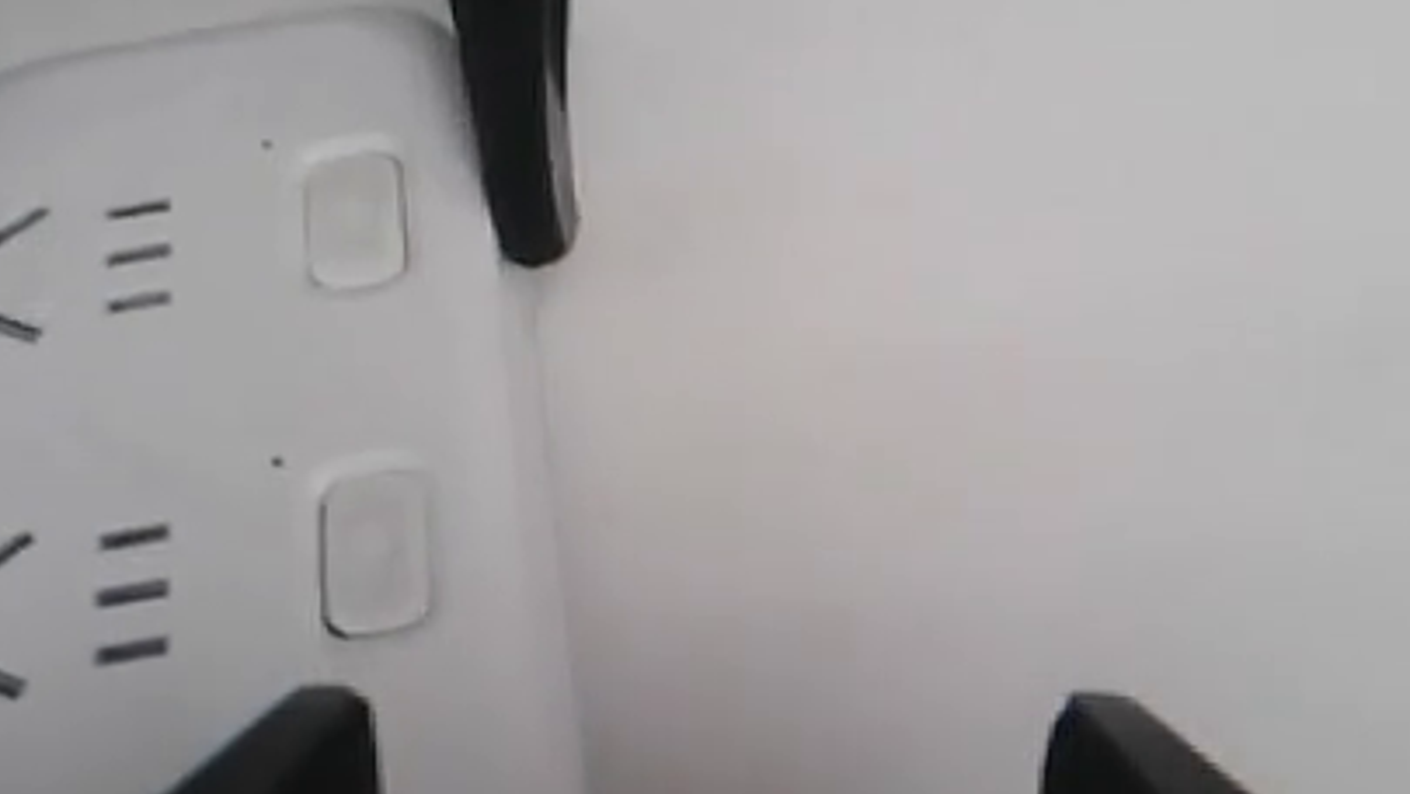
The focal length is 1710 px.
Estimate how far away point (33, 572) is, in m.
0.181
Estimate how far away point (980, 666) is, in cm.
19.6
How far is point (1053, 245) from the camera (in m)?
0.217
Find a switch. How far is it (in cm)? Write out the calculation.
Position in the image: (353, 196)
Endpoints: (309, 223), (406, 218)
Size in pixels = sqrt((406 - 309)^2 + (223 - 218)^2) = 97 px
Actual size ≈ 1.1 cm
Depth = focal length * actual size / size in pixels = 1710 * 1.1 / 97 = 19.4 cm
